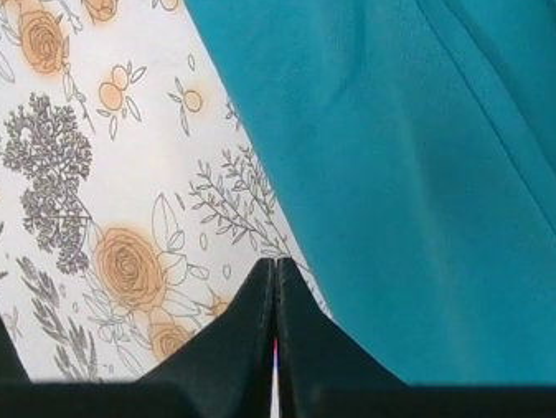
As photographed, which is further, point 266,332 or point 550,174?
point 550,174

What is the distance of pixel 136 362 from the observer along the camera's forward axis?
309 mm

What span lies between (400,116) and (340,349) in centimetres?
12.3

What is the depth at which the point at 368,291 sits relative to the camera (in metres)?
0.229

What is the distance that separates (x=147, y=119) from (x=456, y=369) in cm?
14.9

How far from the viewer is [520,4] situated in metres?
0.175

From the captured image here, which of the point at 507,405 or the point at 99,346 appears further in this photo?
the point at 99,346

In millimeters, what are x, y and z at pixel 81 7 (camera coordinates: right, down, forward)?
(-80, -82, 260)

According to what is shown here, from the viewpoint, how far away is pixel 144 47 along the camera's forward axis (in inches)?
9.86

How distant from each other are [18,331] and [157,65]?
0.594 feet

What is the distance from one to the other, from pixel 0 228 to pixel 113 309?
7.8 cm

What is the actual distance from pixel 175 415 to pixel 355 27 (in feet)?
0.581

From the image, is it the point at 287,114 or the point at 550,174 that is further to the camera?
the point at 287,114

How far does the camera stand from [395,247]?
218 millimetres

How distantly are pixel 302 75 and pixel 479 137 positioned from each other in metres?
0.061

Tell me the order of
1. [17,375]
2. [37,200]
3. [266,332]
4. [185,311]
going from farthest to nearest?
1. [17,375]
2. [37,200]
3. [185,311]
4. [266,332]

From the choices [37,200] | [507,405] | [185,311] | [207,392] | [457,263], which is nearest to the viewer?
[507,405]

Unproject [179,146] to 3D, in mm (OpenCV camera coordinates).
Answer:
(-39, -25, 257)

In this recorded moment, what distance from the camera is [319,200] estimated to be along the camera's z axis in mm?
227

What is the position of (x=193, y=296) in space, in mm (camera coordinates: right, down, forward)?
(-36, 37, 277)

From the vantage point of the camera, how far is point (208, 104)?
0.244m

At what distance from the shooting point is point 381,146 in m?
0.209

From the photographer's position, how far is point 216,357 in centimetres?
8.9
